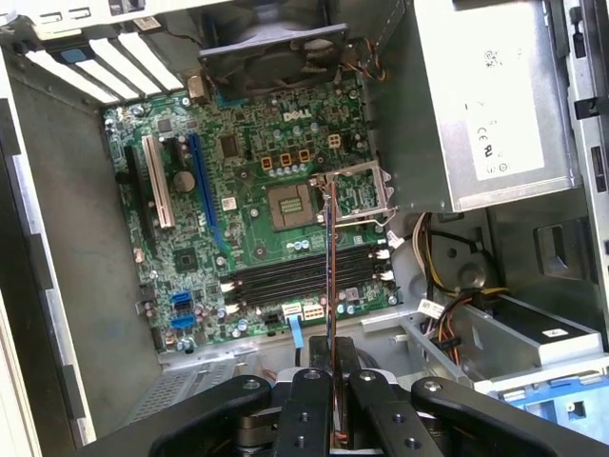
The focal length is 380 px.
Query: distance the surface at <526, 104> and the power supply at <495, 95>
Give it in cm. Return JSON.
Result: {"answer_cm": 2.0}
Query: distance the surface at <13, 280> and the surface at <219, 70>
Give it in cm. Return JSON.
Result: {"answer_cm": 17.5}
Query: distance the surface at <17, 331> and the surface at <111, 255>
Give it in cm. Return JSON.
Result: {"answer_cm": 12.7}
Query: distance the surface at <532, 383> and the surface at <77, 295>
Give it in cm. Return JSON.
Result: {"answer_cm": 31.2}
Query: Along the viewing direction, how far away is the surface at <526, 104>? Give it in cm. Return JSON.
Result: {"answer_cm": 22.4}
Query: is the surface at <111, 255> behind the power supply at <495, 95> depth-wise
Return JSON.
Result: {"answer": true}
